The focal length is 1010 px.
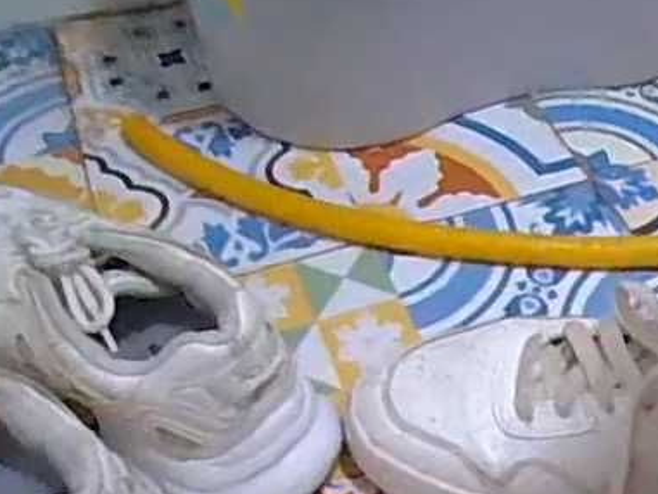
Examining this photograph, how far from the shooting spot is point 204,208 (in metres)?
0.633

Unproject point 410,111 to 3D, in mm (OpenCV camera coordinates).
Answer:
(53, -89, 655)

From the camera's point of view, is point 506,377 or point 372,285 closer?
point 506,377

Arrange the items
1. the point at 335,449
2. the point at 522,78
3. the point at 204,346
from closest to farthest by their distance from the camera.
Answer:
the point at 204,346
the point at 335,449
the point at 522,78

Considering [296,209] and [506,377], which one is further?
[296,209]

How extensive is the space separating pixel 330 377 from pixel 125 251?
0.423 feet

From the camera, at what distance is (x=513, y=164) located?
0.640 meters

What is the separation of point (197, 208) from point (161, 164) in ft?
0.149

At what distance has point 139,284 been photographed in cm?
48.5

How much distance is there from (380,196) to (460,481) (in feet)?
0.752

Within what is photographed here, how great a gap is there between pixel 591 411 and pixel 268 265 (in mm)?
238

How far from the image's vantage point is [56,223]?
1.690ft

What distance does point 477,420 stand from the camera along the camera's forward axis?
0.453 metres

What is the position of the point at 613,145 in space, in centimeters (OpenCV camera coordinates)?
(18.8, -6.7, 64.8)

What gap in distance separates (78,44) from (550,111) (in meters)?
0.345

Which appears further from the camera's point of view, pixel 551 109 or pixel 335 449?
pixel 551 109

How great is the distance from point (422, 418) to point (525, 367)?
0.053 m

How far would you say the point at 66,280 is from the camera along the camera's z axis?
1.525 ft

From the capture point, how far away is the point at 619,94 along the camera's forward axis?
0.684 metres

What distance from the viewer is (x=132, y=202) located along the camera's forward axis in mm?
643

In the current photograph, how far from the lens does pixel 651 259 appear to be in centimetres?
57.1

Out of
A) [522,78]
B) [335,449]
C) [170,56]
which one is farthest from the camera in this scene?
[170,56]

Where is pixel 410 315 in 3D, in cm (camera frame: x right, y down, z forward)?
(4.6, 3.9, 56.9)
